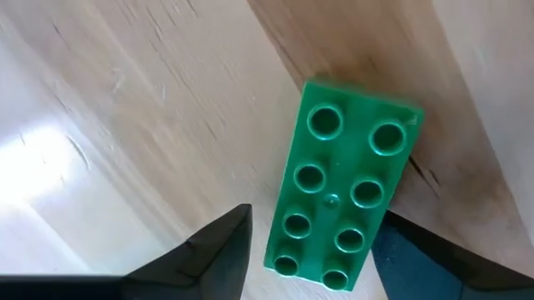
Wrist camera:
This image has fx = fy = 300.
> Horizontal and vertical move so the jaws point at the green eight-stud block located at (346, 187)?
6 mm right and 22 mm up
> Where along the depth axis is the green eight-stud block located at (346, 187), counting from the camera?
approximately 83 mm
